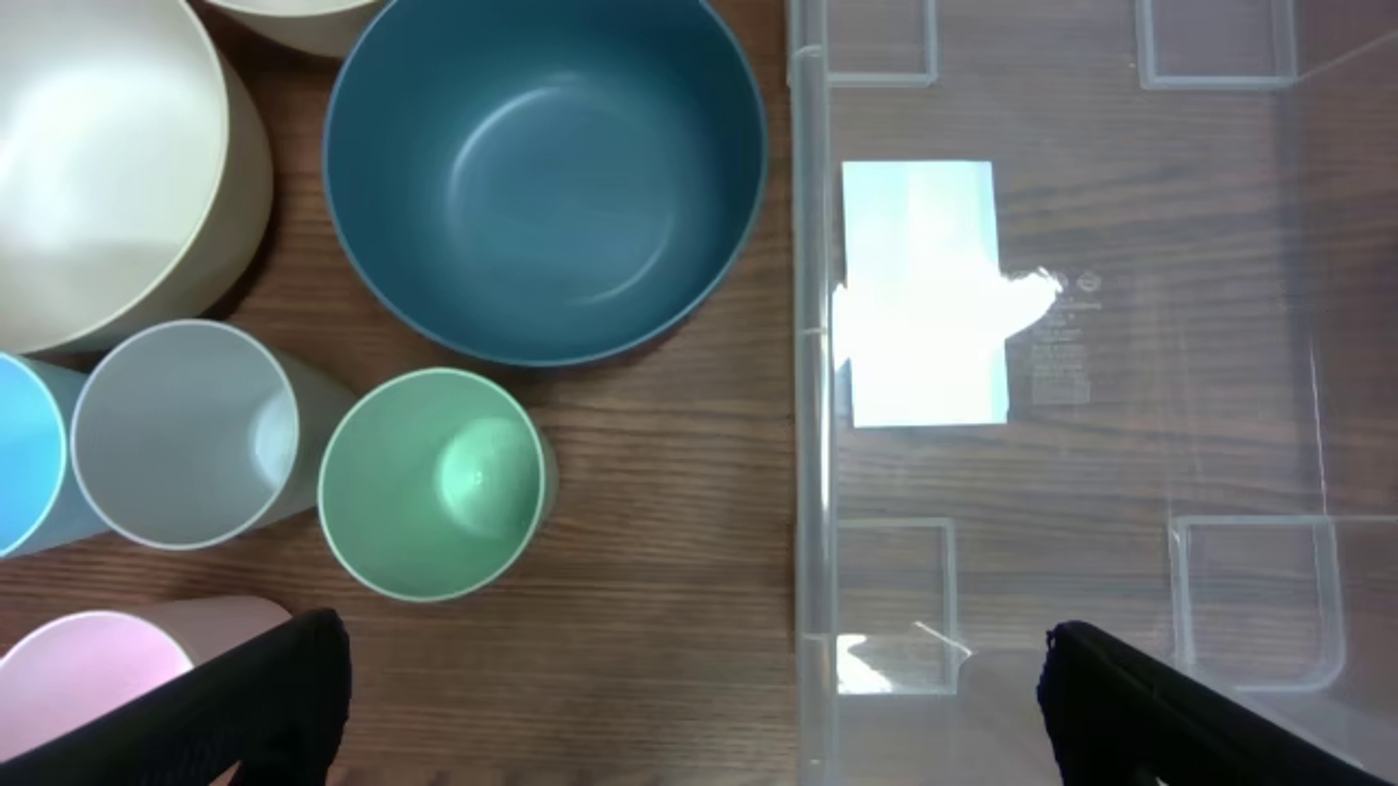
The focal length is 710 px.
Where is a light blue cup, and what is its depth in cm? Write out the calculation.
Location: (51, 520)
Opposite edges: (52, 367), (52, 546)
Apparent size = 546 - 367 = 179 px
Physical size ≈ 6.2 cm
Distance = focal length × physical size / apparent size = 710 × 6.2 / 179 = 24.6 cm
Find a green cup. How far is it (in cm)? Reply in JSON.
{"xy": [440, 472], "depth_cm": 31.3}
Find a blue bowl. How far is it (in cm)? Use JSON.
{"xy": [547, 123], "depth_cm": 33.3}
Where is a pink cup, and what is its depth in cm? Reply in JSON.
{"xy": [99, 656], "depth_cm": 25.9}
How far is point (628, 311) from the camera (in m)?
0.320
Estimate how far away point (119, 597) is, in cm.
31.2
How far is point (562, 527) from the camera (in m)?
0.318
